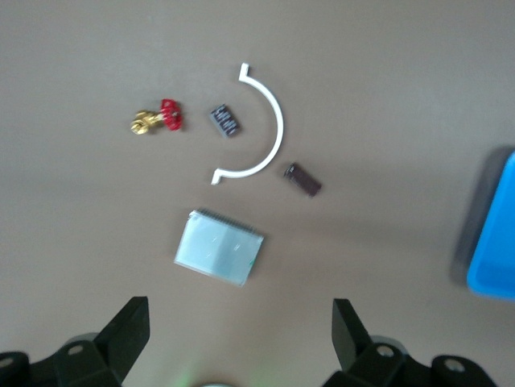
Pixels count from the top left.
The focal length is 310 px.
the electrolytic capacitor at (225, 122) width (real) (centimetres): 3.5
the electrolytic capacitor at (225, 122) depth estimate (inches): 19.8
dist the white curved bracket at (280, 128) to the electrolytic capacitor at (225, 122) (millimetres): 89
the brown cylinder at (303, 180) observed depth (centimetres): 52.9
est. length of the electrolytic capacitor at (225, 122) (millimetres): 53
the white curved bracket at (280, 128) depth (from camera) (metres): 0.510
